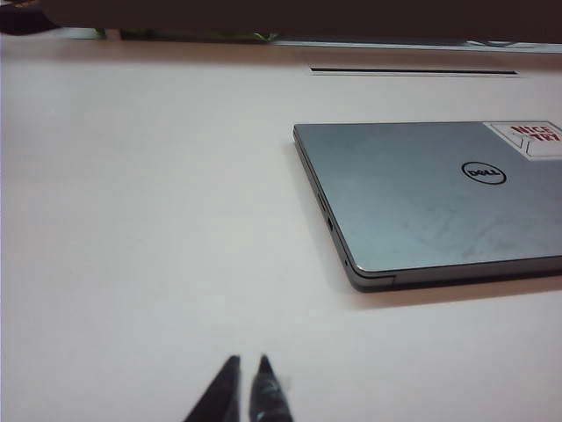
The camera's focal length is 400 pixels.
Which of the two, the dark oval logo or the laptop, is closer to the fingers of the gripper? Reply in plain English.
Answer: The laptop.
